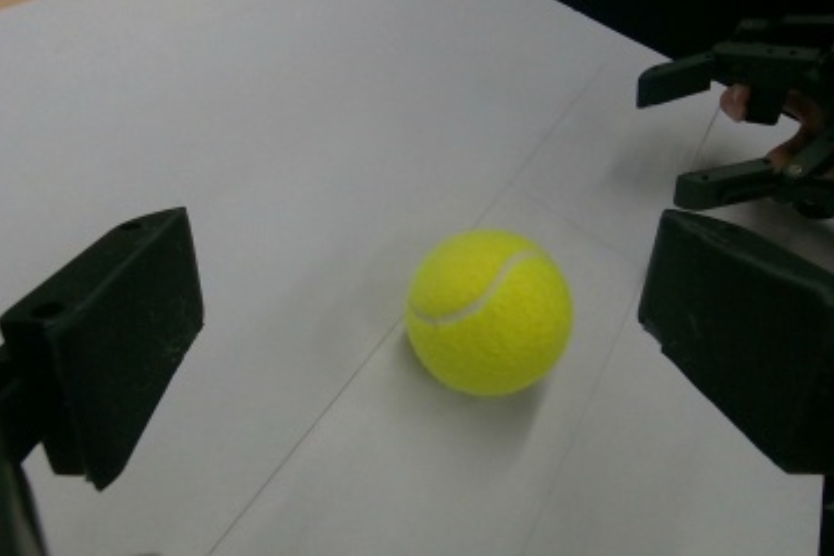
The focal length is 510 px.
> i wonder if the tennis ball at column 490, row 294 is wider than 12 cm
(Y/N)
N
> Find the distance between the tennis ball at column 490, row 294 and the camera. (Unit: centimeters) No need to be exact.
18 cm.
